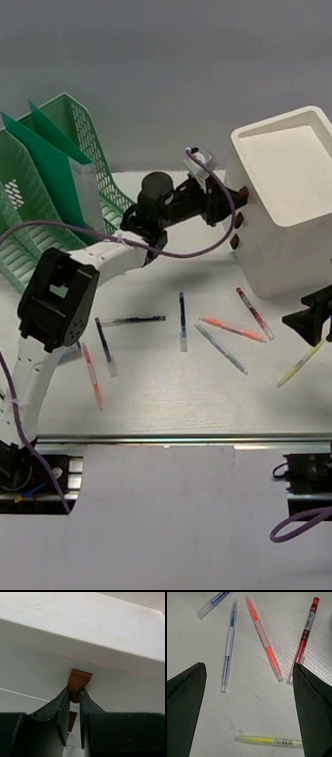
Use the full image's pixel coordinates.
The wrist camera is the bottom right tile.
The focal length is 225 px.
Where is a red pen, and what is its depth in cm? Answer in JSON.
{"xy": [307, 632], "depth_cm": 33.6}
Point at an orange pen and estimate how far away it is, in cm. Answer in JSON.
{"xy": [263, 637], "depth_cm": 34.6}
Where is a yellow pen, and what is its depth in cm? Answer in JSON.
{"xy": [267, 740], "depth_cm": 29.8}
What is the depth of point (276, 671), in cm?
32.7
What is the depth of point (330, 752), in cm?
7.7
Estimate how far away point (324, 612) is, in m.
0.349
